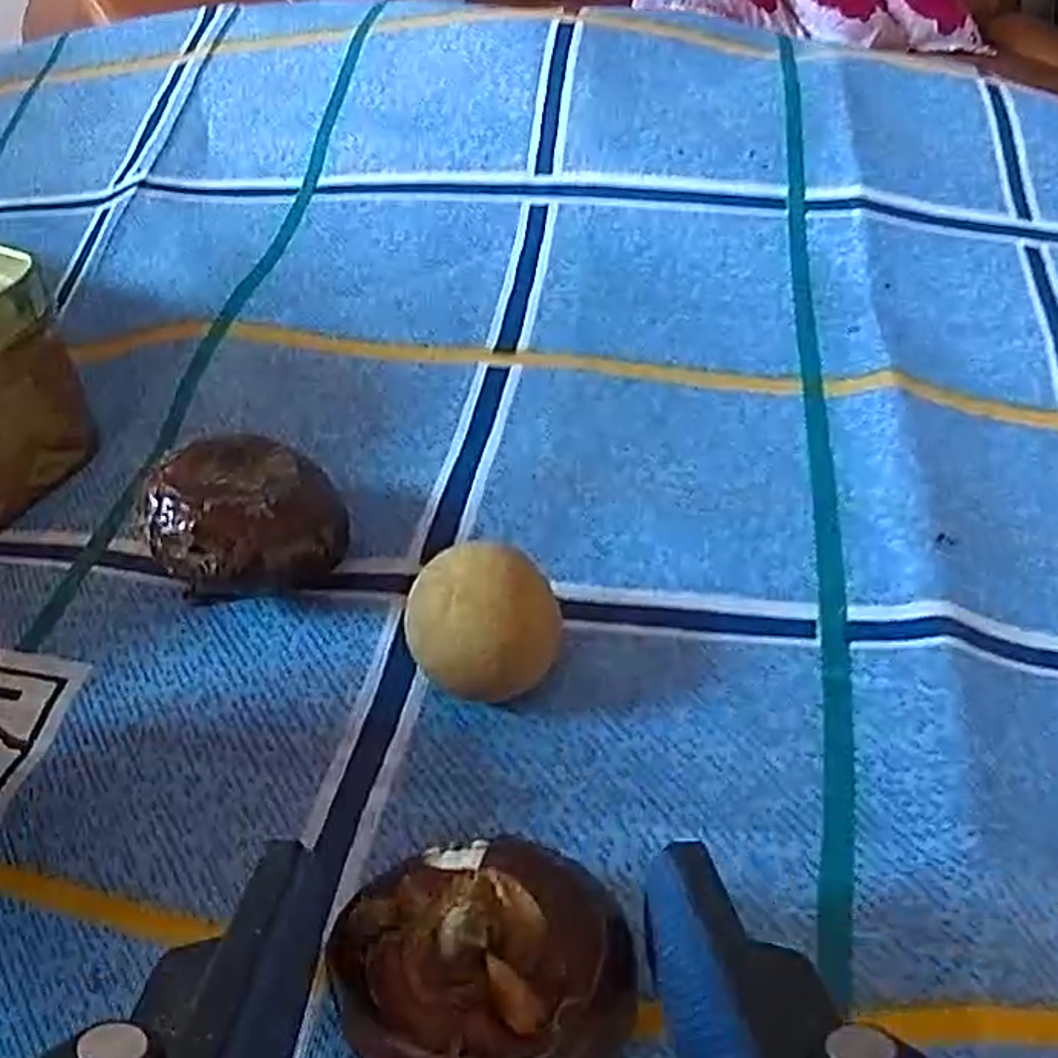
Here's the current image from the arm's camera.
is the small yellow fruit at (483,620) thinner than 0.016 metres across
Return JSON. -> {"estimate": false}
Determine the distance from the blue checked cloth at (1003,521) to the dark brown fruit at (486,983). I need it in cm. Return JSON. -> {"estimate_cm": 15.5}
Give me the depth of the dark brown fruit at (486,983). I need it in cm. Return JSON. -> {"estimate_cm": 10.4}
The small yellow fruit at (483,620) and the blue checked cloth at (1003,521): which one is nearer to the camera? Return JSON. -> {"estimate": "small yellow fruit"}
